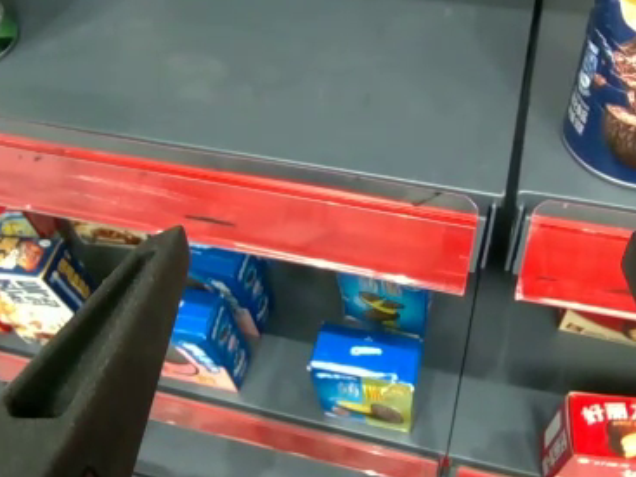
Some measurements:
- distance the blue box at 364,370 and the red box at 633,443
I need it in cm. Roughly is fine.
- 24 centimetres.
- How far is pixel 304,444 from where the picture was taken in cm? Roughly is fine.
- 62 centimetres.
- Need to know the nearer one: the blue box at 364,370 or pixel 90,210.
- Pixel 90,210.
